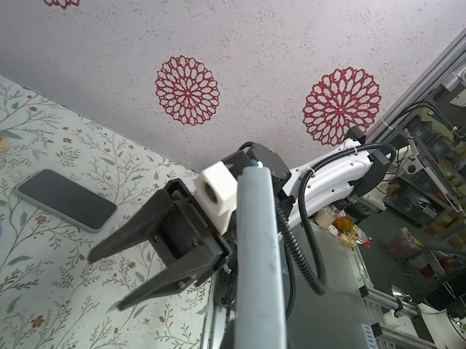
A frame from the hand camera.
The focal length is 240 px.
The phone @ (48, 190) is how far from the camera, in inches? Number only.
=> 17.8
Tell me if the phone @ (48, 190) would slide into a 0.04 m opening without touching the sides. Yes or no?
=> no
